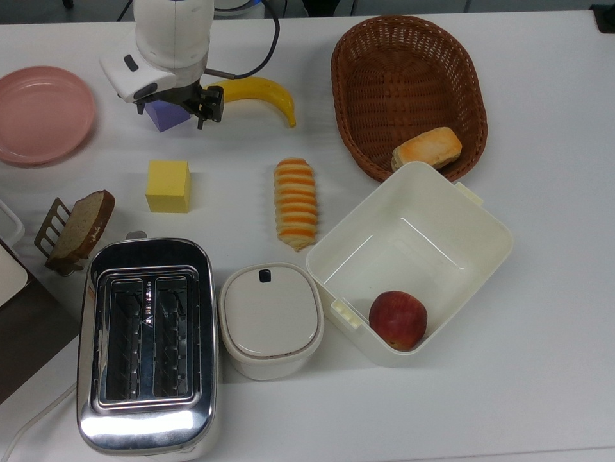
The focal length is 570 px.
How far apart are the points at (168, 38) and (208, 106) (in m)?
0.234
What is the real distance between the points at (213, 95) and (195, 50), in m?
0.138
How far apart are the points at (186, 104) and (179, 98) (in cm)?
4.5
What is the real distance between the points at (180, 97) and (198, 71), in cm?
6.2
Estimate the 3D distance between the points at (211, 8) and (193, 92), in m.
0.171
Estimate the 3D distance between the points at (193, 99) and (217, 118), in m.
0.053
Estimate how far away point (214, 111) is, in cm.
82.0
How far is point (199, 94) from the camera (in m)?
0.792
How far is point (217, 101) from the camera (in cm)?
79.4
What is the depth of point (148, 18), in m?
0.591
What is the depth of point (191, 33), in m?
0.609
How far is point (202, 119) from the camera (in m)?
0.847
